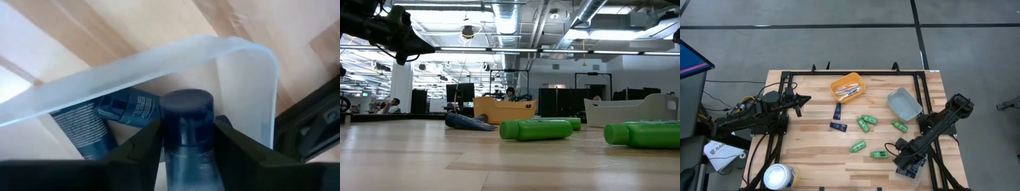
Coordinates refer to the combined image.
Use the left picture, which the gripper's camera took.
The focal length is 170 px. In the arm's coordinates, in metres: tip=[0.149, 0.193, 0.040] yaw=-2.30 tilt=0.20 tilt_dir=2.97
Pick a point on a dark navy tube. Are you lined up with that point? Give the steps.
Dark navy tube: pixel (185, 115)
Spot straight below the gripper: (186, 125)
Error right in the picture: about -0.005 m
Error up in the picture: about 0.024 m
Picture right, in the arm's axes = (cos(yaw), sin(yaw)) = (cos(-2.30), sin(-2.30)) = (-0.666, -0.746)
Picture up, in the arm's axes = (-sin(yaw), cos(yaw)) = (0.746, -0.666)
Move = error right * picture right + error up * picture up = -0.005 * (-0.666, -0.746) + 0.024 * (0.746, -0.666) = (0.021, -0.012) m
Target = tip + move = (0.149, 0.193) + (0.021, -0.012) = (0.170, 0.181) m
Distance to move = sqrt(0.021^2 + (-0.012)^2) = 0.024 m
Lined up (within 0.02 m)? 0.024 >= 0.02, so no
